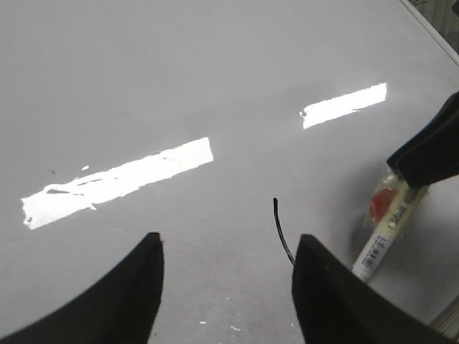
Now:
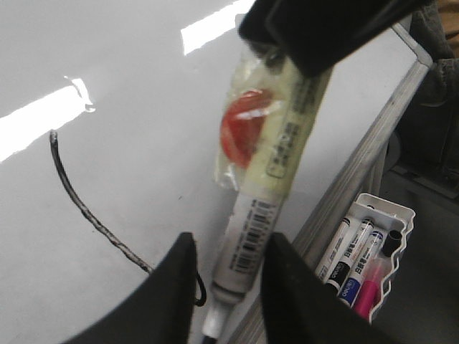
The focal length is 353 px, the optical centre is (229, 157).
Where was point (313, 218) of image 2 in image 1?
[447, 311]
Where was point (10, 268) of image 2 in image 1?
[249, 280]
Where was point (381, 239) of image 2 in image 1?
out of view
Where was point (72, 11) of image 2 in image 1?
[291, 124]
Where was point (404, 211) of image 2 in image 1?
out of view
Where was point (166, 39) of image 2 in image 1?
[345, 147]
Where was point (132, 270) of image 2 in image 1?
hidden
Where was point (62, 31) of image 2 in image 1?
[285, 137]
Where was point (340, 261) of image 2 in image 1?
out of view
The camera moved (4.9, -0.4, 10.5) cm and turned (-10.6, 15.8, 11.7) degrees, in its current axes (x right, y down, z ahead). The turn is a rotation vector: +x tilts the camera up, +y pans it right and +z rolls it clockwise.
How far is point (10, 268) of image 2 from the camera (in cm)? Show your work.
In image 1: (249, 280)
Lens distortion: small
Without the rotation = (249, 280) rotated by (10.6, -15.8, -11.7) degrees = (170, 215)
Shift in x = 170 - 10 = 160 px
Pixels from centre = 170 - 229 = -59 px
Depth = (focal length * move right - pixels from centre * move ahead) / shift = (353 * 4.9 - (-59) * 10.5) / 160 = (1729.7 - (-619.5)) / 160 = 2349.2 / 160 = 14.7 cm
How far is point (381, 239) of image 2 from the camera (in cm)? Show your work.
In image 1: out of view, so can't triangulate
Estimated depth: about 43.9 cm
